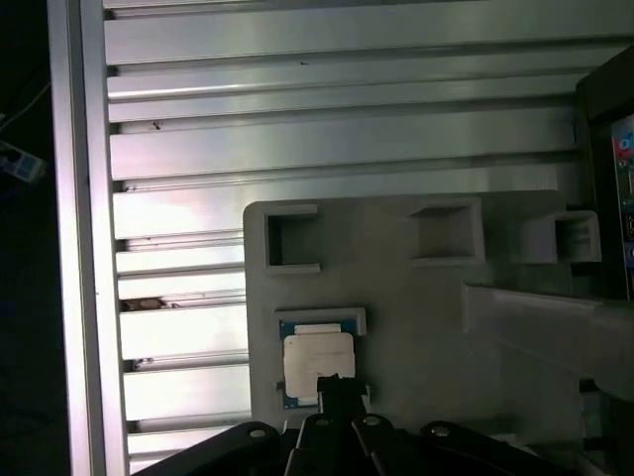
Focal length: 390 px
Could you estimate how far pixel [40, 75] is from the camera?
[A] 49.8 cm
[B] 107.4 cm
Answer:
[B] 107.4 cm
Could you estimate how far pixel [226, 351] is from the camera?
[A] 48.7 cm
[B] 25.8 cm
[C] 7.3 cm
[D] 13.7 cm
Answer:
[B] 25.8 cm
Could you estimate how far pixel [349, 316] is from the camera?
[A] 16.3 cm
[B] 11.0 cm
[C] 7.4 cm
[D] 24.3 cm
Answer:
[D] 24.3 cm
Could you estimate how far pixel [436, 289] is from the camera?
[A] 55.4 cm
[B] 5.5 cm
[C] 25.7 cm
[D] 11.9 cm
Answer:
[C] 25.7 cm
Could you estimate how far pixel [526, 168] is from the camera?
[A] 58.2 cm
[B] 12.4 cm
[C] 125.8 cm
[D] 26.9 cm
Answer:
[D] 26.9 cm
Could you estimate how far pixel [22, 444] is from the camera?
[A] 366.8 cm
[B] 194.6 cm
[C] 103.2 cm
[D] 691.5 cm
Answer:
[C] 103.2 cm
